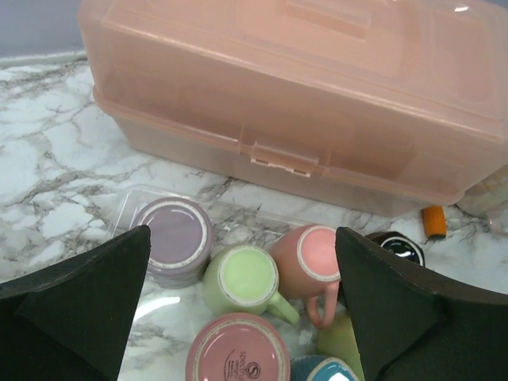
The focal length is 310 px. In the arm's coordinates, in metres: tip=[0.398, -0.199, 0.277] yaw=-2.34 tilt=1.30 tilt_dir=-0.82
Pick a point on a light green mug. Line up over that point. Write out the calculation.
Light green mug: at (240, 281)
Going straight down, the gripper lands at: (221, 282)
Error right in the picture ≈ 0.018 m
Error up in the picture ≈ 0.000 m
Picture right, in the arm's axes = (cos(yaw), sin(yaw)) = (cos(-2.34), sin(-2.34)) = (-0.696, -0.718)
Picture up, in the arm's axes = (-sin(yaw), cos(yaw)) = (0.718, -0.696)
Move = error right × picture right + error up × picture up = 0.018 × (-0.696, -0.718) + 0.000 × (0.718, -0.696) = (-0.013, -0.013) m
Target = tip + move = (0.398, -0.199) + (-0.013, -0.013) = (0.385, -0.212) m
Distance to move = √((-0.013)² + (-0.013)²) = 0.018 m
Lined up already (within 0.02 m)? 0.018 < 0.02, so yes
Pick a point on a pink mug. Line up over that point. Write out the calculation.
Pink mug: at (304, 255)
Going straight down, the gripper lands at: (221, 282)
Error right in the picture ≈ 0.080 m
Error up in the picture ≈ 0.026 m
Picture right, in the arm's axes = (cos(yaw), sin(yaw)) = (cos(-2.34), sin(-2.34)) = (-0.696, -0.718)
Picture up, in the arm's axes = (-sin(yaw), cos(yaw)) = (0.718, -0.696)
Move = error right × picture right + error up × picture up = 0.080 × (-0.696, -0.718) + 0.026 × (0.718, -0.696) = (-0.037, -0.076) m
Target = tip + move = (0.398, -0.199) + (-0.037, -0.076) = (0.361, -0.275) m
Distance to move = √((-0.037)² + (-0.076)²) = 0.085 m
Lined up already (within 0.02 m)? 0.085 ≥ 0.02, so no
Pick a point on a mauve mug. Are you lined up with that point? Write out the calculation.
Mauve mug: at (178, 224)
Going straight down, the gripper lands at: (221, 282)
Error right in the picture ≈ -0.045 m
Error up in the picture ≈ 0.058 m
Picture right, in the arm's axes = (cos(yaw), sin(yaw)) = (cos(-2.34), sin(-2.34)) = (-0.696, -0.718)
Picture up, in the arm's axes = (-sin(yaw), cos(yaw)) = (0.718, -0.696)
Move = error right × picture right + error up × picture up = -0.045 × (-0.696, -0.718) + 0.058 × (0.718, -0.696) = (0.073, -0.008) m
Target = tip + move = (0.398, -0.199) + (0.073, -0.008) = (0.471, -0.207) m
Distance to move = √(0.073² + (-0.008)²) = 0.073 m
Lined up (within 0.02 m)? 0.073 ≥ 0.02, so no
